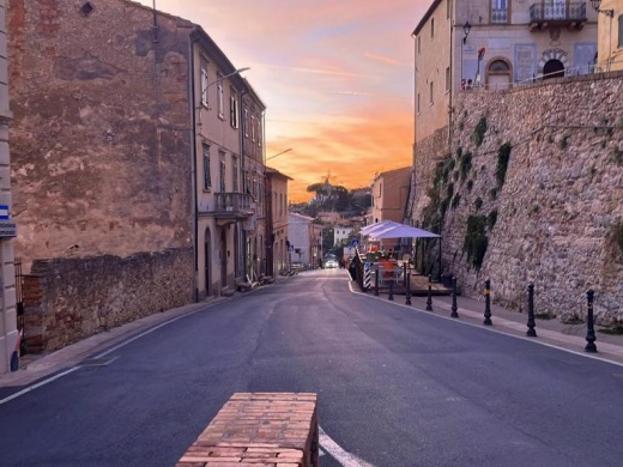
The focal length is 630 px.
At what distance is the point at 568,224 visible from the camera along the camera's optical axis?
16965 millimetres

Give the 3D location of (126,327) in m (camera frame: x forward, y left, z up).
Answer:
(16.29, 4.75, -2.42)

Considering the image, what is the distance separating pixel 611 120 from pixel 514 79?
2200cm

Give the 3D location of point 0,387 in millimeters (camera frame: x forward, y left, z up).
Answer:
(9173, 4453, -2209)

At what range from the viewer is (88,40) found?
22734mm

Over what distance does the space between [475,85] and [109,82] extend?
20136 millimetres

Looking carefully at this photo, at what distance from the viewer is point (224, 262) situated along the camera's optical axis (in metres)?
30.8

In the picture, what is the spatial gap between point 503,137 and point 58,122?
16285 mm

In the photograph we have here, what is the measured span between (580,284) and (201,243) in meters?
15.1

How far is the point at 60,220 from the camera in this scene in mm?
21534

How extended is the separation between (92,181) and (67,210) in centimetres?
128

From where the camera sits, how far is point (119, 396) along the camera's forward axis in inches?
314

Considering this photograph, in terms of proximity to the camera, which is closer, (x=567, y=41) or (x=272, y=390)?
(x=272, y=390)

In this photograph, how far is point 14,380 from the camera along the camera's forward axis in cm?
963

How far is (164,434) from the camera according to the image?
6.31 meters

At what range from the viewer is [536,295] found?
58.4ft

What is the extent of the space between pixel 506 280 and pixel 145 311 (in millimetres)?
11533

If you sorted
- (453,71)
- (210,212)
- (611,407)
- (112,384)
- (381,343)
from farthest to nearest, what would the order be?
(453,71) → (210,212) → (381,343) → (112,384) → (611,407)

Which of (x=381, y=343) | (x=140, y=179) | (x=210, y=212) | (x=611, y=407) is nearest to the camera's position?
(x=611, y=407)

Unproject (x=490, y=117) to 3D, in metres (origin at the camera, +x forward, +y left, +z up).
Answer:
(26.31, -7.62, 4.91)

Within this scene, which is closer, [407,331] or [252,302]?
[407,331]

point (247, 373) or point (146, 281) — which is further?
point (146, 281)

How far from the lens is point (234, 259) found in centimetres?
3361
